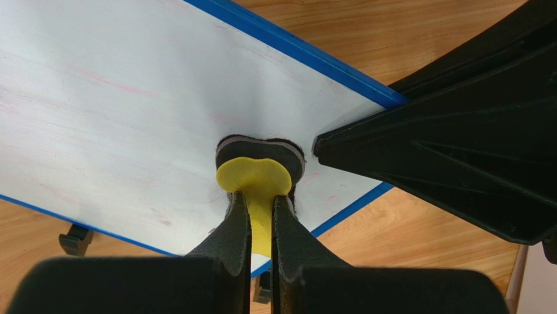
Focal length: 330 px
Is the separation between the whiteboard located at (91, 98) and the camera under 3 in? no
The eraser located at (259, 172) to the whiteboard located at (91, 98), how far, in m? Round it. about 0.08 m
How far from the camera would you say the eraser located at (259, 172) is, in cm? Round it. about 13 cm
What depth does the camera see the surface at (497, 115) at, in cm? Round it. about 9 cm
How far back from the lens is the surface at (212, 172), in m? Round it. about 0.16 m
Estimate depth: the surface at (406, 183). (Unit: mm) about 129 mm
